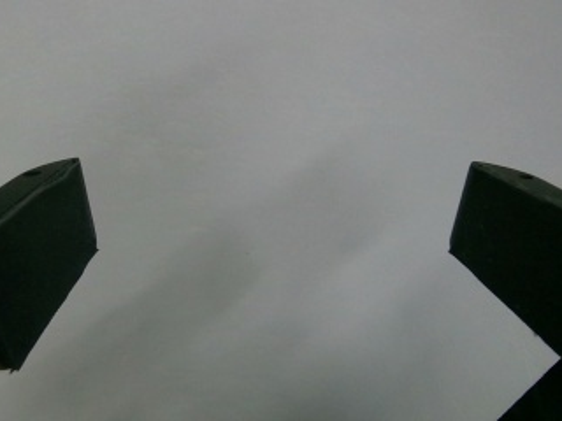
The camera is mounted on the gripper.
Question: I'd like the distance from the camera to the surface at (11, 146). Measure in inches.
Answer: Around 5.9 in.

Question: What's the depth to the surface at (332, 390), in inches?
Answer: 5.5 in from the camera.

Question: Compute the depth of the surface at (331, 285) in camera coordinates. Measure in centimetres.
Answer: The depth is 15.1 cm.

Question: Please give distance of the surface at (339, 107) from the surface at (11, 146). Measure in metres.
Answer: 0.144 m

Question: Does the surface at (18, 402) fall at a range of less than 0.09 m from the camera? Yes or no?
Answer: No.

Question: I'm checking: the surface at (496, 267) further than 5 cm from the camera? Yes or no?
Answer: Yes.

